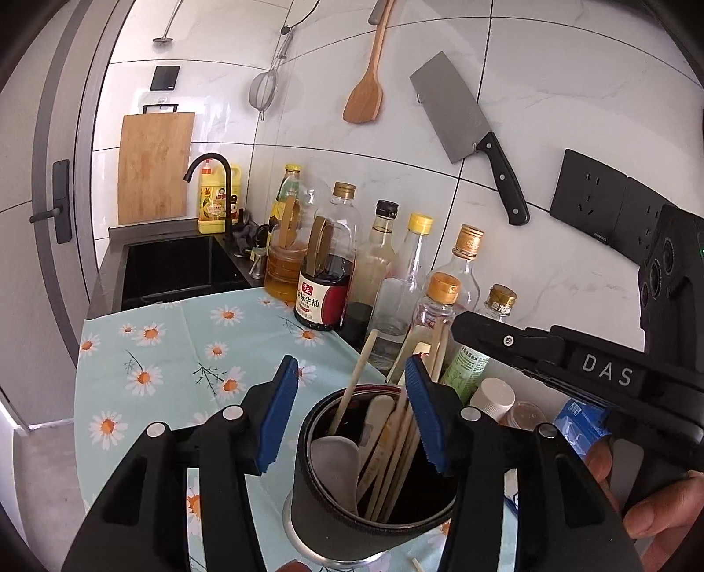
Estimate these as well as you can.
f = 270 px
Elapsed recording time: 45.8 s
So how far is pixel [275, 79] from the white spoon seen at [337, 458], in cm?
=> I'd say 92 cm.
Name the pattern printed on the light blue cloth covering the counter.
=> White daisies with orange centres
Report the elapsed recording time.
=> 45.8 s
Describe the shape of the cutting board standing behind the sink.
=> Rectangular
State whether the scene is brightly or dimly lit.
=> Brightly lit
At what distance from the camera does the black sink seen at [176, 273] appear, in cm?
=> It's roughly 79 cm from the lens.
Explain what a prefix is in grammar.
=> A prefix is a group of letters added to the start of a word to change its meaning.
the cleaver seen at [467, 132] further than 10 cm from cam
=> yep
